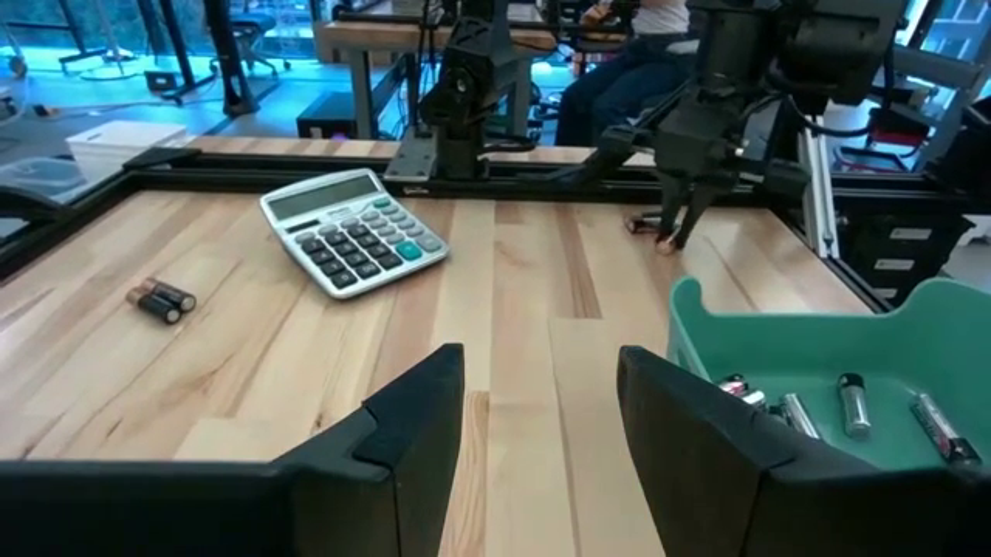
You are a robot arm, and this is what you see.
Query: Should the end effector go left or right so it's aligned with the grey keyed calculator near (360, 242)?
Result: Relative to the end effector, the grey keyed calculator near (360, 242) falls on the left.
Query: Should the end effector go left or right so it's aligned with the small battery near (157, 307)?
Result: Relative to the end effector, the small battery near (157, 307) falls on the left.
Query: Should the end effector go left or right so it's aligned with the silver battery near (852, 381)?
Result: Relative to the end effector, the silver battery near (852, 381) falls on the right.
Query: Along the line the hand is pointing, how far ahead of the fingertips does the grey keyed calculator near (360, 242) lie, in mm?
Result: The axial distance from the jaws to the grey keyed calculator near (360, 242) is 339 millimetres.
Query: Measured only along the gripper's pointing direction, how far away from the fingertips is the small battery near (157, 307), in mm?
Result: The small battery near (157, 307) lies ahead of the gripper tips, along the gripper axis, by 250 millimetres.
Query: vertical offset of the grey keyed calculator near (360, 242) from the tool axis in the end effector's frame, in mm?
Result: The TCP, moving up or down in the gripper frame to center on the grey keyed calculator near (360, 242), needs to go 63 millimetres down.
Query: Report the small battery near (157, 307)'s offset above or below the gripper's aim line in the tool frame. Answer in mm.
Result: The TCP, moving up or down in the tool frame to center on the small battery near (157, 307), needs to go 89 millimetres down.
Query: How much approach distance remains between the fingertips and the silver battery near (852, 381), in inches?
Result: Looking down the gripper's axis, the fingertips are behind the silver battery near (852, 381) by 7.4 inches.
